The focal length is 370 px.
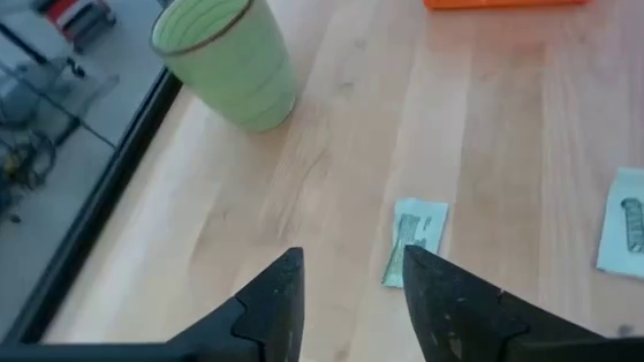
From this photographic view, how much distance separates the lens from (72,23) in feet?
9.214

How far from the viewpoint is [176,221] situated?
0.308 metres

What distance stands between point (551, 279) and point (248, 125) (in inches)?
9.44

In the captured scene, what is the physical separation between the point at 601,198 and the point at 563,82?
8.9 cm

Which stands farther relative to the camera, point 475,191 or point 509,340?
point 475,191

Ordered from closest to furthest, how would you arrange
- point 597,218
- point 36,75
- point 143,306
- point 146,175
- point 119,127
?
point 597,218 → point 143,306 → point 146,175 → point 119,127 → point 36,75

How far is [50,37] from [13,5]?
1242 millimetres

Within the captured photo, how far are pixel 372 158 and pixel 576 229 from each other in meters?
0.131

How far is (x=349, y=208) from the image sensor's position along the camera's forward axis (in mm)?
258

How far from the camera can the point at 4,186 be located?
2169 millimetres

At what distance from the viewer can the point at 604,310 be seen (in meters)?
0.179

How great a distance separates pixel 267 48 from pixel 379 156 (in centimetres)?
11.1

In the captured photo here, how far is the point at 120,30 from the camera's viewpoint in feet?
9.084

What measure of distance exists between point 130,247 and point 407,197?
232 mm

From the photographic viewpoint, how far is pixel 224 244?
10.97 inches

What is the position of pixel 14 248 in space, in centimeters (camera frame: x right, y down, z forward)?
(-157.3, 34.4, 185.1)

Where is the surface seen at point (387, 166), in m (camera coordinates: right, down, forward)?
(0.046, -0.010, 0.265)

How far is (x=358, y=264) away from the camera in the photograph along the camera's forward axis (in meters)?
0.234

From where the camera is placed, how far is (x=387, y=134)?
0.918 feet

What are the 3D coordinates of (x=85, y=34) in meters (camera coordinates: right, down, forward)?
(-1.828, -1.136, 2.867)

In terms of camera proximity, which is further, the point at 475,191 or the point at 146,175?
the point at 146,175

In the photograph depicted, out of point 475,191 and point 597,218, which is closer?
point 597,218

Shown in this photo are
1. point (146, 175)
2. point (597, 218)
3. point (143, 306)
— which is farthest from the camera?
point (146, 175)
